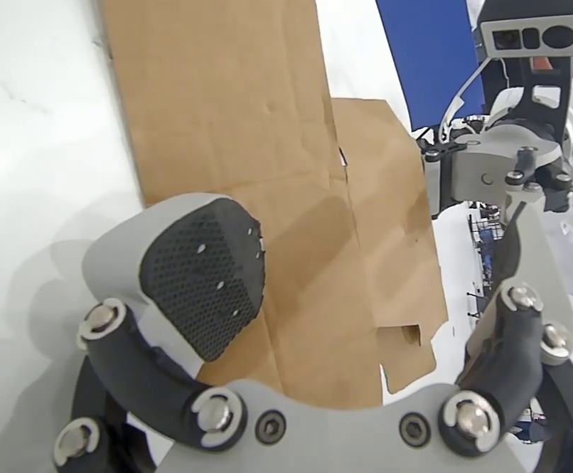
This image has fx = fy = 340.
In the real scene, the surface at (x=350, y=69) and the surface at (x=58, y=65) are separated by 255mm, point to point.
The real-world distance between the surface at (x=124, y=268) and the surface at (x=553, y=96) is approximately 301mm.
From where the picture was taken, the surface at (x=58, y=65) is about 99mm away.
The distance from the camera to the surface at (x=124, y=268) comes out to 81mm.
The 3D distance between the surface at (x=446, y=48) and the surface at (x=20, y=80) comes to 1068mm.
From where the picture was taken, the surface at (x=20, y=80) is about 91mm away.
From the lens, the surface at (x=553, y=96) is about 222mm away.
